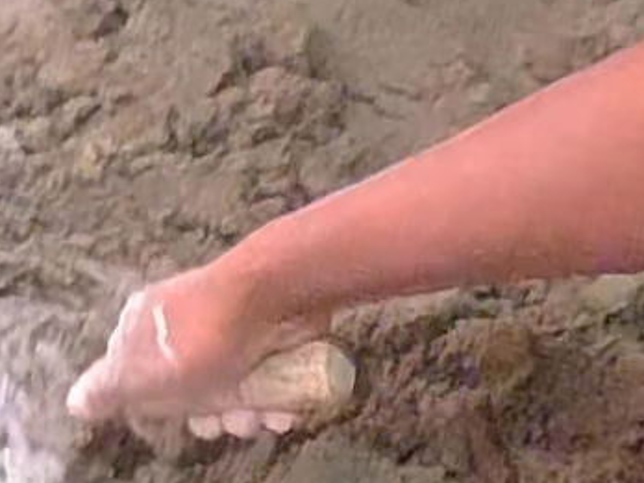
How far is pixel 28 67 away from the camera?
697 millimetres

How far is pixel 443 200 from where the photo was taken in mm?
419

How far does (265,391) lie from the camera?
1.644 ft

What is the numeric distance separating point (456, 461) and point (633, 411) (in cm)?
10.0

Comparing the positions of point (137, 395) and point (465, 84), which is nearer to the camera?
point (137, 395)

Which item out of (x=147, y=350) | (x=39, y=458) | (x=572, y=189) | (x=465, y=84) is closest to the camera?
(x=572, y=189)

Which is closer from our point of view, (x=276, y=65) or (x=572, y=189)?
(x=572, y=189)

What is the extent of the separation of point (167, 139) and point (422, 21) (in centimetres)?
18.7

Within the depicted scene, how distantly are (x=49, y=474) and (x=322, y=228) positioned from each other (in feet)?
0.723

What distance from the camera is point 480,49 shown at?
71.9 centimetres

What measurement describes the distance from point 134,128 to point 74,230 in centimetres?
7.2

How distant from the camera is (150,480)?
1.916ft

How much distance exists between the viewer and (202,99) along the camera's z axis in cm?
66.7

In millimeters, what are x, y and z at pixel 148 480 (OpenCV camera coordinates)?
(-92, 128, 584)

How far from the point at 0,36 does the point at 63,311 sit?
0.694 feet

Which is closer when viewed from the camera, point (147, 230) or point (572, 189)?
point (572, 189)

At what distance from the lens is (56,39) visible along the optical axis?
71.4 centimetres

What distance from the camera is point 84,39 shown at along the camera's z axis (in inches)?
28.06

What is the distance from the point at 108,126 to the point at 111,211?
55 millimetres

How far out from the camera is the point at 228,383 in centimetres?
50.1

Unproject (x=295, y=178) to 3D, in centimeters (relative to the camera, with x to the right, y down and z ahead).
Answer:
(-1.6, -3.7, 65.9)

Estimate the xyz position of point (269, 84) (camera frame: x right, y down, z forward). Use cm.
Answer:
(-3.2, -9.5, 67.0)

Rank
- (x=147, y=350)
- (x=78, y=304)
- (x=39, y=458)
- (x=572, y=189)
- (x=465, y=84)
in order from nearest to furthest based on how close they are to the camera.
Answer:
1. (x=572, y=189)
2. (x=147, y=350)
3. (x=39, y=458)
4. (x=78, y=304)
5. (x=465, y=84)
